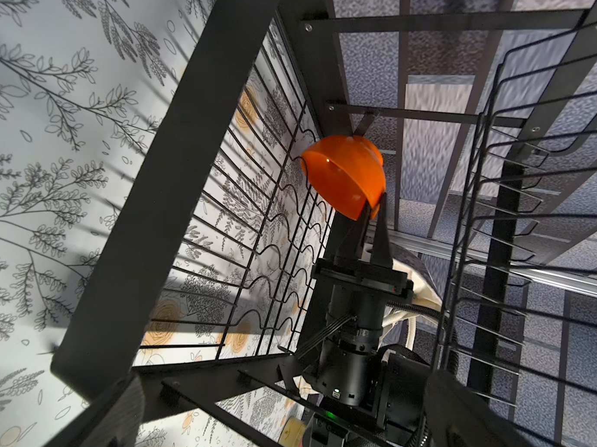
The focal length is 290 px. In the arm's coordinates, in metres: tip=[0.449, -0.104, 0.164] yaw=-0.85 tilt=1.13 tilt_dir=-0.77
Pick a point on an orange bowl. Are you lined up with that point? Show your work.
Orange bowl: at (342, 162)
Spot straight below the gripper: (37, 277)
Error right in the image ~ 0.225 m
Error up in the image ~ 0.020 m
Image right, in the arm's axes = (cos(yaw), sin(yaw)) = (cos(-0.85), sin(-0.85)) = (0.660, -0.751)
Image up, in the arm's axes = (-sin(yaw), cos(yaw)) = (0.751, 0.660)
Move = error right * image right + error up * image up = 0.225 * (0.660, -0.751) + 0.020 * (0.751, 0.660) = (0.164, -0.156) m
New position = tip + move = (0.449, -0.104) + (0.164, -0.156) = (0.613, -0.260) m
Length of the move = sqrt(0.164**2 + (-0.156)**2) = 0.226 m
Lined up (within 0.02 m)? 0.226 >= 0.02, so no
